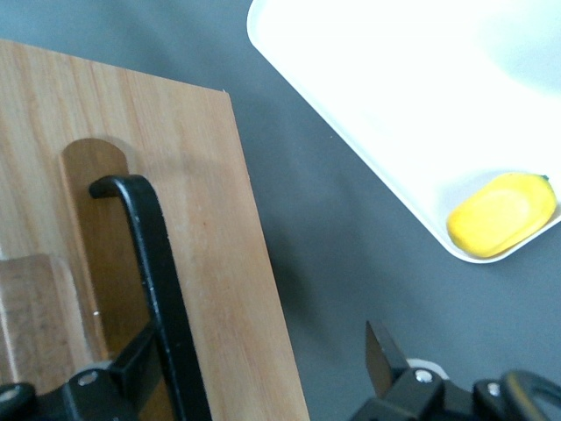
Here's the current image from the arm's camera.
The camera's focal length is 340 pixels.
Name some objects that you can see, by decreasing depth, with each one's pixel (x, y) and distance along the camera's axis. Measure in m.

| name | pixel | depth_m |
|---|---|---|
| white tray | [444, 98] | 0.306 |
| yellow toy eggplant | [512, 207] | 0.257 |

